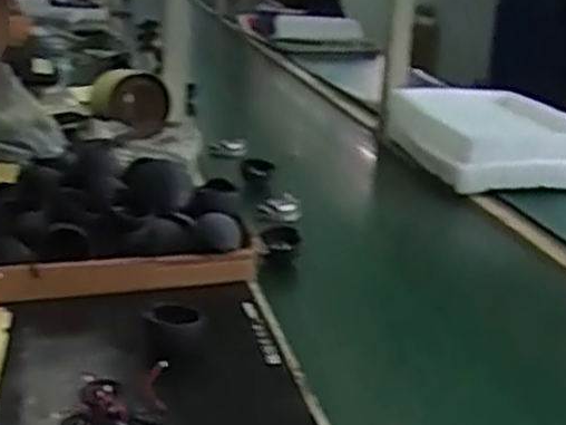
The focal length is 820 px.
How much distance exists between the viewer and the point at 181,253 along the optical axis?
975mm

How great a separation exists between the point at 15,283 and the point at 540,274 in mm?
682

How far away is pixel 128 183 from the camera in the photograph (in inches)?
41.25

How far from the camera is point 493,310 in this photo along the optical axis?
46.58 inches

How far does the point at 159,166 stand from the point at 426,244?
0.566 meters

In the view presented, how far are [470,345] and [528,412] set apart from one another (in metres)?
0.137

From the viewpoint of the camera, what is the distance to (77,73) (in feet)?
8.291

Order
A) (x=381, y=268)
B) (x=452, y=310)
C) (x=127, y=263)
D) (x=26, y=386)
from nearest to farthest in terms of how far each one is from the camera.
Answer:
(x=26, y=386)
(x=127, y=263)
(x=452, y=310)
(x=381, y=268)

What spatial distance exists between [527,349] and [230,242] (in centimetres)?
44.4

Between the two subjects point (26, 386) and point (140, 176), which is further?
point (140, 176)

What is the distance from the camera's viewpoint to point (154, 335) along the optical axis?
815mm

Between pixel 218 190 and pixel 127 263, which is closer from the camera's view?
pixel 127 263

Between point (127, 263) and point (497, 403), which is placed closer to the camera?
point (127, 263)

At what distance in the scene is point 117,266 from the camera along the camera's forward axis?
95.0 cm

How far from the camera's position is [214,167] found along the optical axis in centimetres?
148.3

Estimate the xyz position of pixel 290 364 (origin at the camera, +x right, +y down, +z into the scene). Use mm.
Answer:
(7, 150, 818)

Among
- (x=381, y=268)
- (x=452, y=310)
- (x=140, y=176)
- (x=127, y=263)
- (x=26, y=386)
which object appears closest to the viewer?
(x=26, y=386)

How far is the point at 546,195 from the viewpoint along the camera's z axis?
55.78 inches

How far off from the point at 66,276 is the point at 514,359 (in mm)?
614

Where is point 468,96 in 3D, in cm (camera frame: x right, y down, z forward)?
(39.4, -24.6, 171.7)

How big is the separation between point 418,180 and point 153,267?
66.1 centimetres

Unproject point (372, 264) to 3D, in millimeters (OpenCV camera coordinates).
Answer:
(163, 95, 1490)

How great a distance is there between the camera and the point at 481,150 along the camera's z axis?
1.331m
